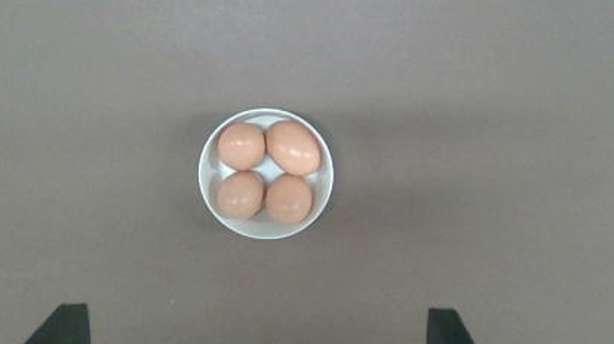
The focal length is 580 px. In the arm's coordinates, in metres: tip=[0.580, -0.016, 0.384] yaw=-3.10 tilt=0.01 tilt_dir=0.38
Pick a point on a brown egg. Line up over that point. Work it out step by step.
Brown egg: at (292, 147)
Where the gripper would land: (289, 133)
Gap right in the picture ≈ 0.002 m
Gap up in the picture ≈ -0.012 m
Picture right, in the arm's axes = (cos(yaw), sin(yaw)) = (cos(-3.10), sin(-3.10)) = (-0.999, -0.042)
Picture up, in the arm's axes = (-sin(yaw), cos(yaw)) = (0.042, -0.999)
Move = gap right × picture right + gap up × picture up = 0.002 × (-0.999, -0.042) + (-0.012) × (0.042, -0.999) = (-0.003, 0.012) m
Goal = tip + move = (0.580, -0.016) + (-0.003, 0.012) = (0.577, -0.004) m
Length of the move = √((-0.003)² + 0.012²) = 0.012 m
Already lined up (within 0.02 m)? 0.012 < 0.02, so yes
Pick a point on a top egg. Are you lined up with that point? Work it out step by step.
Top egg: at (241, 141)
Where the gripper would land: (289, 133)
Gap right in the picture ≈ -0.042 m
Gap up in the picture ≈ -0.004 m
Picture right, in the arm's axes = (cos(yaw), sin(yaw)) = (cos(-3.10), sin(-3.10)) = (-0.999, -0.042)
Picture up, in the arm's axes = (-sin(yaw), cos(yaw)) = (0.042, -0.999)
Move = gap right × picture right + gap up × picture up = -0.042 × (-0.999, -0.042) + (-0.004) × (0.042, -0.999) = (0.042, 0.006) m
Goal = tip + move = (0.580, -0.016) + (0.042, 0.006) = (0.622, -0.010) m
Length of the move = √(0.042² + 0.006²) = 0.042 m
Lined up (within 0.02 m)? 0.042 ≥ 0.02, so no
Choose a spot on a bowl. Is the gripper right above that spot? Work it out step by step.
Bowl: at (260, 226)
Where the gripper would land: (289, 133)
Gap right in the picture ≈ -0.028 m
Gap up in the picture ≈ -0.084 m
Picture right, in the arm's axes = (cos(yaw), sin(yaw)) = (cos(-3.10), sin(-3.10)) = (-0.999, -0.042)
Picture up, in the arm's axes = (-sin(yaw), cos(yaw)) = (0.042, -0.999)
Move = gap right × picture right + gap up × picture up = -0.028 × (-0.999, -0.042) + (-0.084) × (0.042, -0.999) = (0.024, 0.085) m
Goal = tip + move = (0.580, -0.016) + (0.024, 0.085) = (0.604, 0.069) m
Length of the move = √(0.024² + 0.085²) = 0.088 m
Lined up (within 0.02 m)? 0.088 ≥ 0.02, so no
